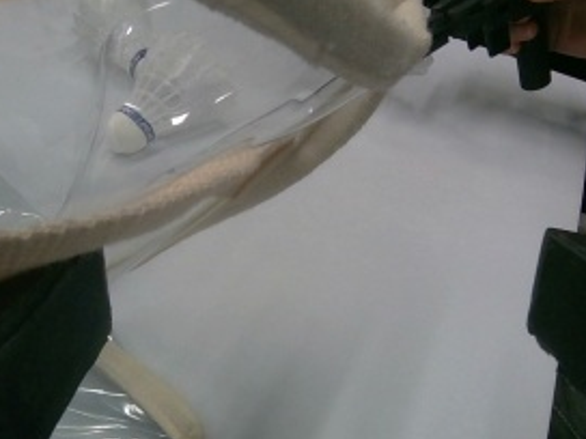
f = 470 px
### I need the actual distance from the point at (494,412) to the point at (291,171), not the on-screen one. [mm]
141

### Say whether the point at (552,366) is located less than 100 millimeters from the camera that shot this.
No

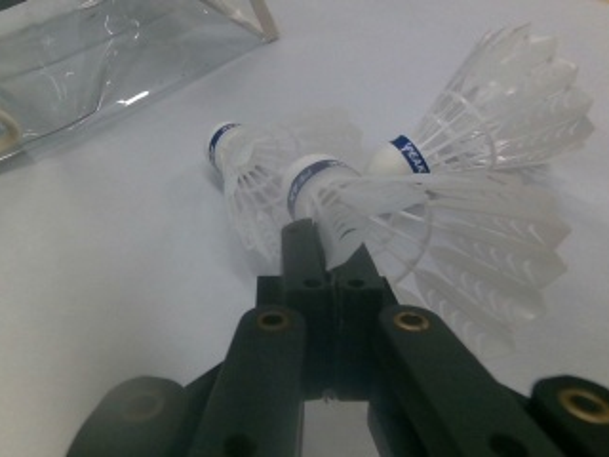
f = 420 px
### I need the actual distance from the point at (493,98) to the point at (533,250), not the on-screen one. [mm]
79

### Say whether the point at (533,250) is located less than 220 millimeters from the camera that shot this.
Yes

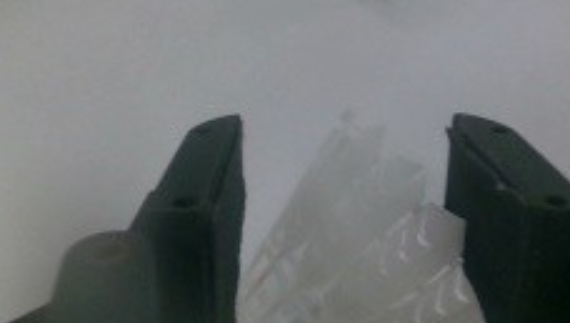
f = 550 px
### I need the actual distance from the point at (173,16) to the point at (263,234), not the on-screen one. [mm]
115

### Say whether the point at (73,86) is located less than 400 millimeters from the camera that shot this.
Yes

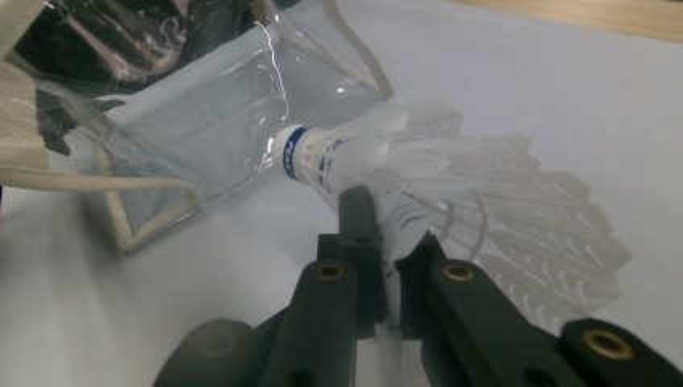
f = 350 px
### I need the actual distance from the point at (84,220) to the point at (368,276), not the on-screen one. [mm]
316

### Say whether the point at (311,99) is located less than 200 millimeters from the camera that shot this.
No

